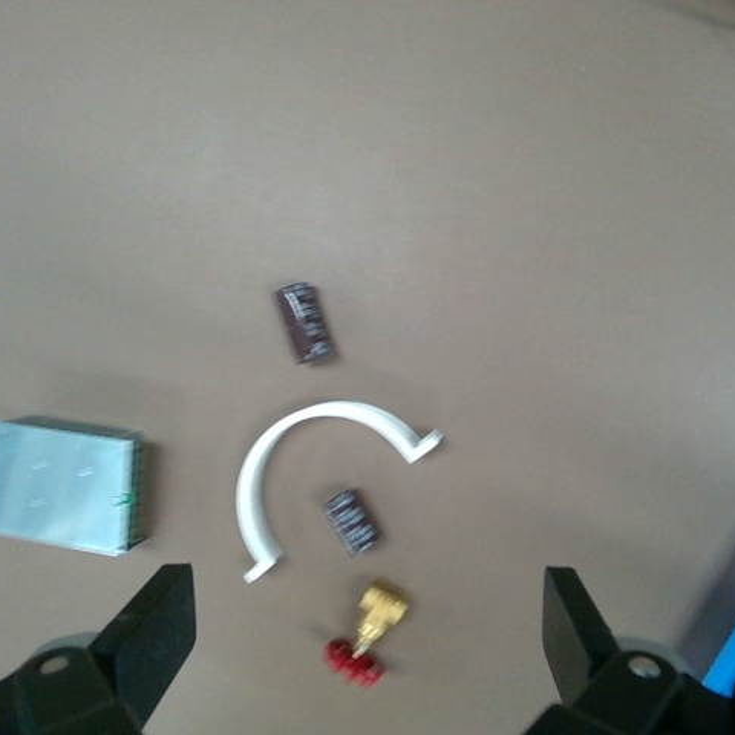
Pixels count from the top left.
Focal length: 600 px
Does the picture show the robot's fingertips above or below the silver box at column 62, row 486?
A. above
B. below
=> B. below
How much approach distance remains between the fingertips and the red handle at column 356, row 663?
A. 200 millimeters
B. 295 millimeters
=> B. 295 millimeters
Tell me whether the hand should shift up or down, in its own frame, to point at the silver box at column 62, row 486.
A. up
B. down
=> B. down
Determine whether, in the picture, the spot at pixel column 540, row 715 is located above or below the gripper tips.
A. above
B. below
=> B. below
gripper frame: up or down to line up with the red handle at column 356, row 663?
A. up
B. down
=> B. down
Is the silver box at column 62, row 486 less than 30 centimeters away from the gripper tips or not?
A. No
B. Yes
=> A. No
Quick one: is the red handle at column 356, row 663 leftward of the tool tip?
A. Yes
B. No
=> A. Yes
